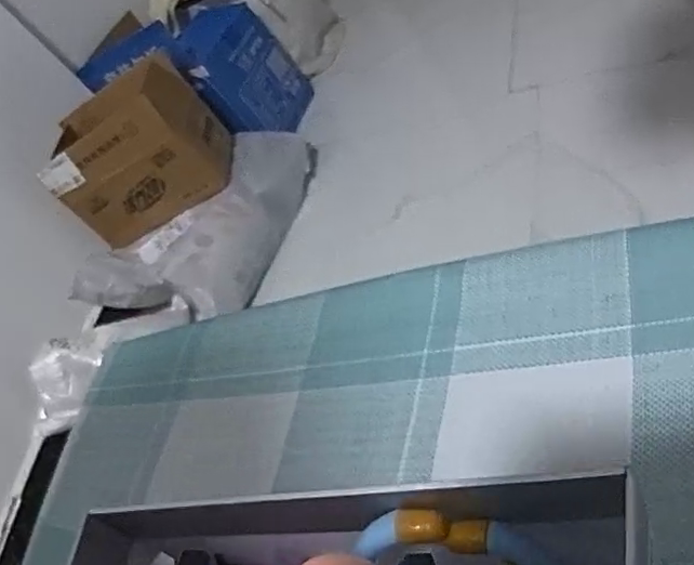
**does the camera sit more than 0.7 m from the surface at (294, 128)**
yes

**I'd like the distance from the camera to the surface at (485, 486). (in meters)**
0.142 m

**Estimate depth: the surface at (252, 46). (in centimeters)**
127.5 cm

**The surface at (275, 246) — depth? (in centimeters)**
111.7 cm

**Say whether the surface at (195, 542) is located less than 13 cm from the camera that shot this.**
no

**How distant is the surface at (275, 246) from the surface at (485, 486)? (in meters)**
0.992 m

